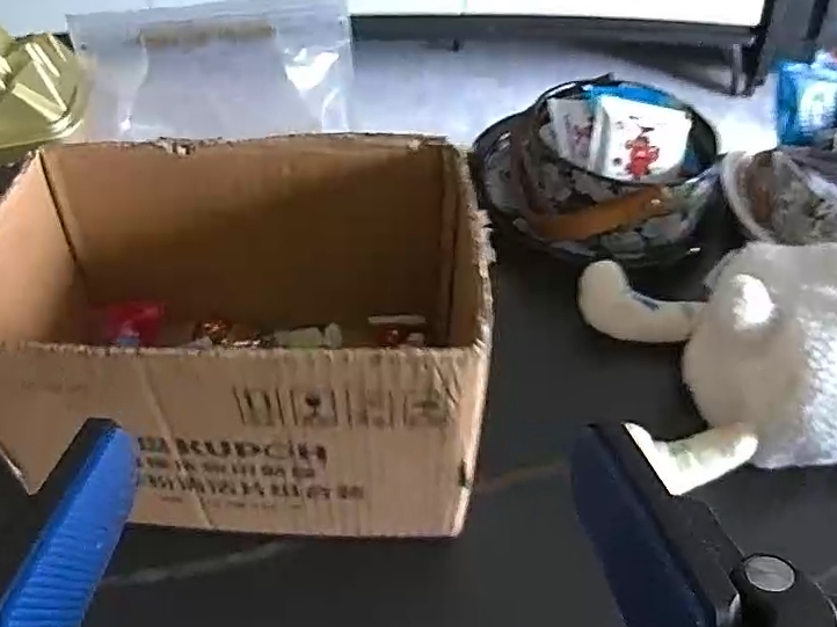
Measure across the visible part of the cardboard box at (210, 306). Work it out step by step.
Physical size ≈ 20.0 cm
Endpoints: (210, 143), (210, 529)
Size in the image = 529 - 143 = 386 px
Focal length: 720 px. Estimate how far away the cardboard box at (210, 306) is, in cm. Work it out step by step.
Distance from the camera = focal length * physical size / size in the image = 720 * 20.0 / 386 = 37.3 cm
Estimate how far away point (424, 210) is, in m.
0.384
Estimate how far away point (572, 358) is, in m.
0.432
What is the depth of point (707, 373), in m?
0.377
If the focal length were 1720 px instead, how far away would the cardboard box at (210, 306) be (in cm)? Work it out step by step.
Distance from the camera = focal length * physical size / size in the image = 1720 * 20.0 / 386 = 89.1 cm
